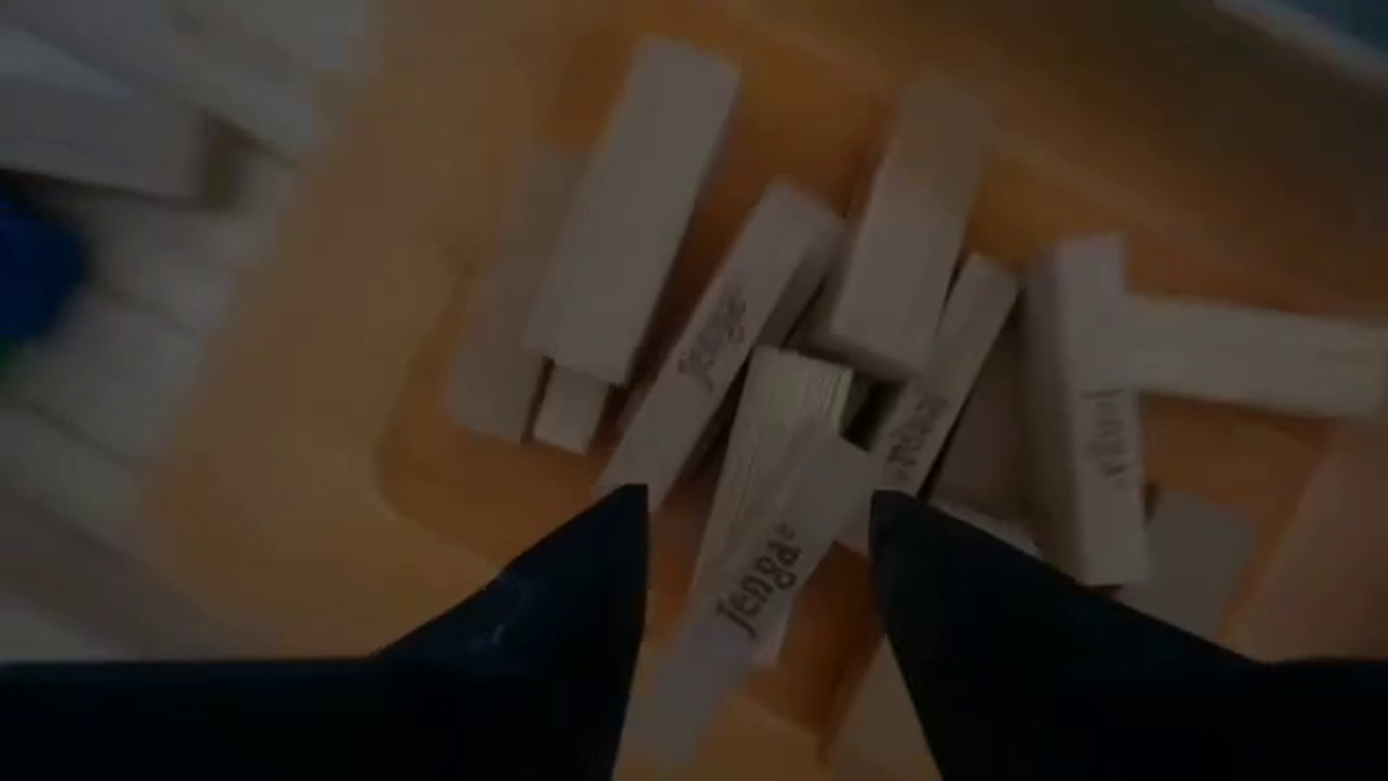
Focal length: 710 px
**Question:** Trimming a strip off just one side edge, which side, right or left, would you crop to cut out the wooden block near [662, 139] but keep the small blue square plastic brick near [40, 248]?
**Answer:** right

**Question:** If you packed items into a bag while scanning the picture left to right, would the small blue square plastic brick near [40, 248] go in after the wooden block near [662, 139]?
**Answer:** no

